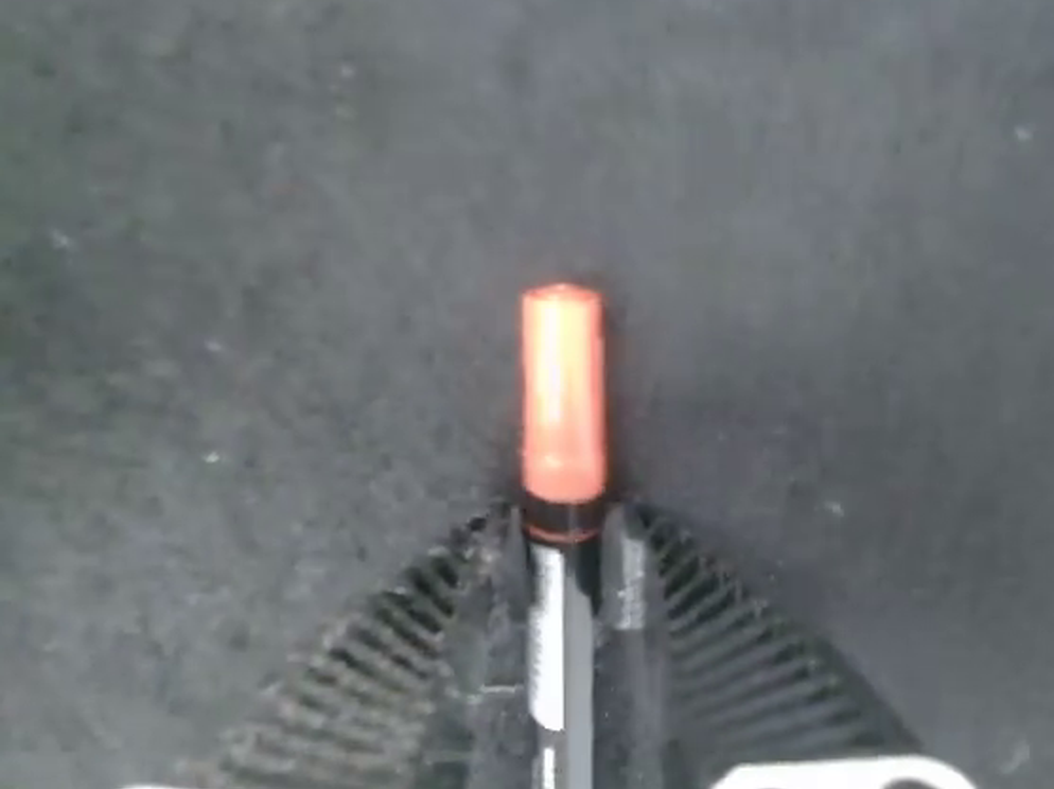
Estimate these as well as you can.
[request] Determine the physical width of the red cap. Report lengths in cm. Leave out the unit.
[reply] 1.0
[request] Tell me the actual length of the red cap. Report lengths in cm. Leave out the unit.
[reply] 2.7
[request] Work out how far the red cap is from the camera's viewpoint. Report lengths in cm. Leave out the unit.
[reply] 10.3
